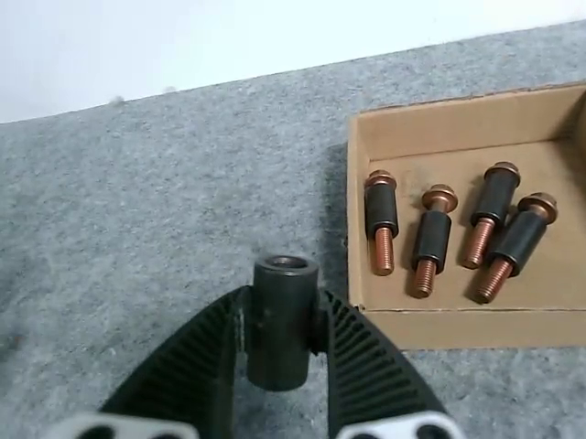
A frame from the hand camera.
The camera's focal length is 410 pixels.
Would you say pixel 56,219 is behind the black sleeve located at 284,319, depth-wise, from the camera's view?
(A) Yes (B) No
A

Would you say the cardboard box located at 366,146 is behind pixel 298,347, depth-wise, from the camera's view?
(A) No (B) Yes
B

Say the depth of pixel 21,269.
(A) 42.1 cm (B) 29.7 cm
B

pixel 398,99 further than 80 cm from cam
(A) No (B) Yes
A

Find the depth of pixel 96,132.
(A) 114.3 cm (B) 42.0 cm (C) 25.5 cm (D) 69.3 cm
B

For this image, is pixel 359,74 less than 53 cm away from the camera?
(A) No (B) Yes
B

